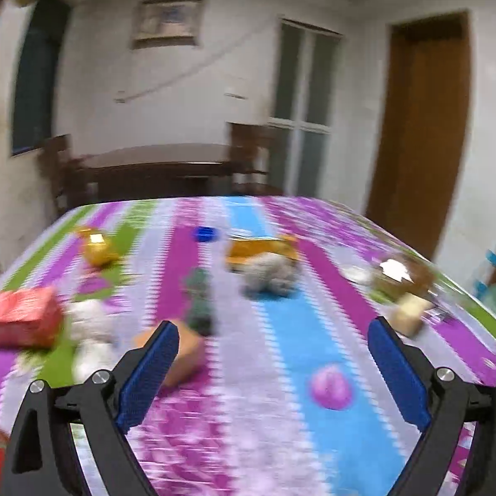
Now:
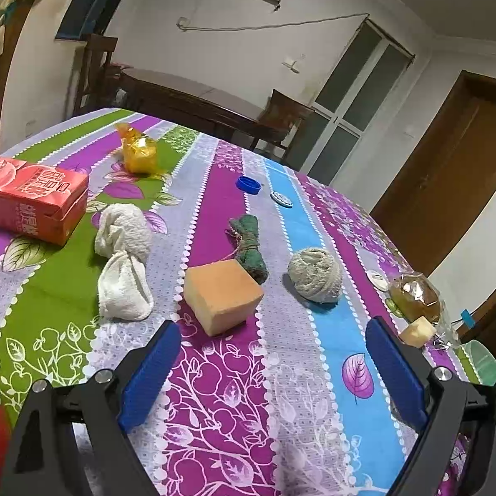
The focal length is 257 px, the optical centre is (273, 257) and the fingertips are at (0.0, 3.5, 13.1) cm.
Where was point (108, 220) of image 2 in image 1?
[74, 318]
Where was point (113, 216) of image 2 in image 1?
[76, 314]
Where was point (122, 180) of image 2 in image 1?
[91, 276]
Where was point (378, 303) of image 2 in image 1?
[359, 299]
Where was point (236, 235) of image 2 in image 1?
[188, 290]
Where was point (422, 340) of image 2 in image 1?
[413, 321]
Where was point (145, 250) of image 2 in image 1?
[105, 333]
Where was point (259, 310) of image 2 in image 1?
[218, 353]
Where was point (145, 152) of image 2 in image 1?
[100, 246]
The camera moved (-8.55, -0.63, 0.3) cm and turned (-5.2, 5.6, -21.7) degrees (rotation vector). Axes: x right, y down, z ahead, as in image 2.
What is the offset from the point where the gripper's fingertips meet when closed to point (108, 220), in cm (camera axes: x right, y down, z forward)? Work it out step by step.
Match in image 1: (74, 318)
Lens distortion: too large to triangulate
Depth by eye ≈ 15.5 cm
Right of the camera ≈ -11.8 cm
Down from the camera ≈ -2.7 cm
Offset = (right, down, depth) − fingertips = (-11.8, -2.7, 15.5) − (0.0, 3.5, 13.1) = (-11.8, -6.2, 2.4) cm
Between the fingers? no
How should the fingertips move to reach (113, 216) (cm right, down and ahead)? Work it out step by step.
Match in image 1: (76, 314)
Lens distortion: too large to triangulate
Depth by eye ≈ 15.7 cm
Right of the camera ≈ -11.5 cm
Down from the camera ≈ -2.9 cm
Offset = (right, down, depth) − fingertips = (-11.5, -2.9, 15.7) − (0.0, 3.5, 13.1) = (-11.5, -6.4, 2.6) cm
Between the fingers? no
